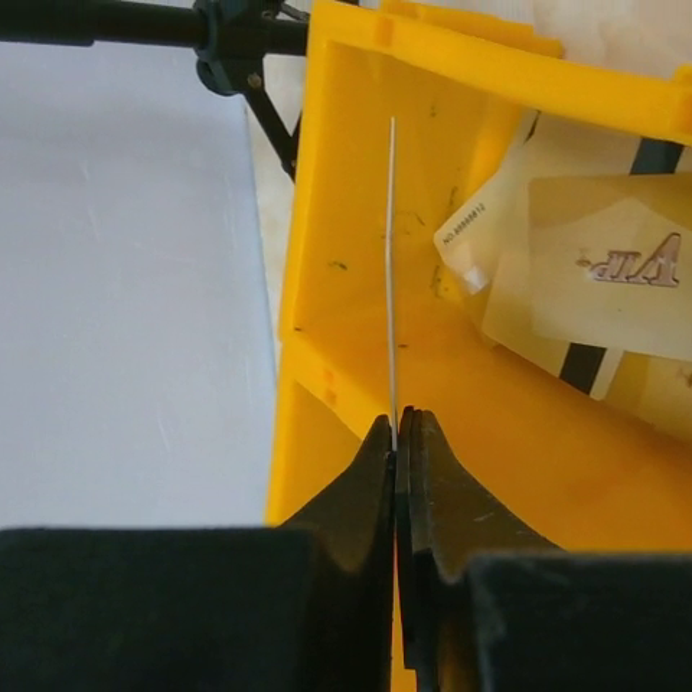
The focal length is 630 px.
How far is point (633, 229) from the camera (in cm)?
18.4
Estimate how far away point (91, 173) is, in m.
0.34
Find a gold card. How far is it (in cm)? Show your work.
Pixel: (675, 258)
Endpoints: (659, 355), (681, 174)
Apparent span = sqrt((681 - 659)^2 + (355 - 174)^2) = 182 px
Real span ≈ 5.3 cm
Distance from the camera = focal length * real span / apparent span = 630 * 5.3 / 182 = 18.3 cm
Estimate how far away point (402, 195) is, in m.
0.23
